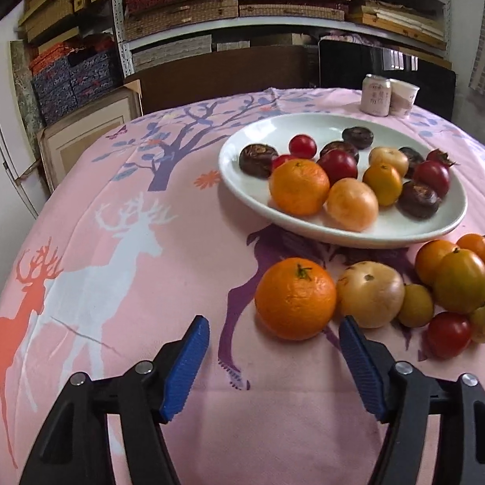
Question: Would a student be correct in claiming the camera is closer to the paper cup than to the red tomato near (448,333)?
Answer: no

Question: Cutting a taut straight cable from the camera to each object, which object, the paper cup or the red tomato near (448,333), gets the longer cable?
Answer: the paper cup

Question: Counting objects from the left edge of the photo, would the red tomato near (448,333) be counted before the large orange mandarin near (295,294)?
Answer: no

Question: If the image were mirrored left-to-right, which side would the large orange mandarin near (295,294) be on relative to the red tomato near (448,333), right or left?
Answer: right

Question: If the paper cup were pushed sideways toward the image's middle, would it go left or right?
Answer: left

